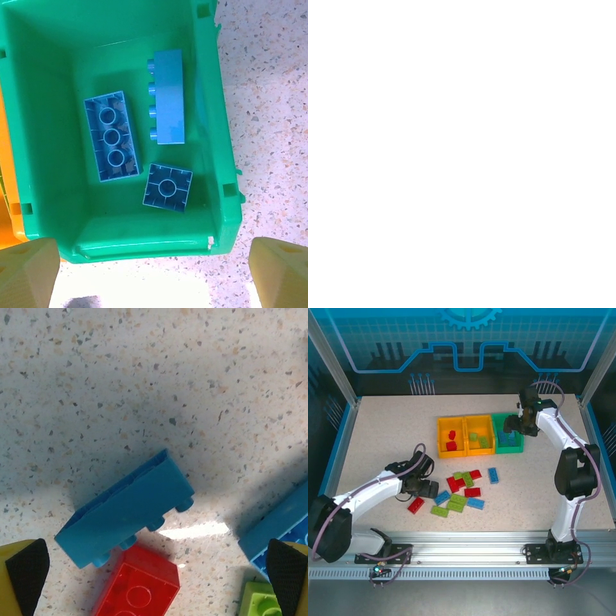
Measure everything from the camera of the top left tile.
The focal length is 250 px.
How far is it, along the gripper's heading, from the fingertips to the green bin at 40,97, in centimeters? No need to be exact. Use a full sentence.
Measured along the approach axis, the fingertips are short of the green bin at 40,97 by 9 cm.
The green bin at 40,97 sits on which side of the fingers, left or right? Use a full sentence.
The green bin at 40,97 is positioned to the gripper's left.
Quick one: in the hand's frame, is the green bin at 40,97 up or down from the tool line, and how far, in centimeters? No need to be exact. Use a full sentence.
The vertical component of the green bin at 40,97's offset from the gripper axis, in the wrist image, is 4 cm up.
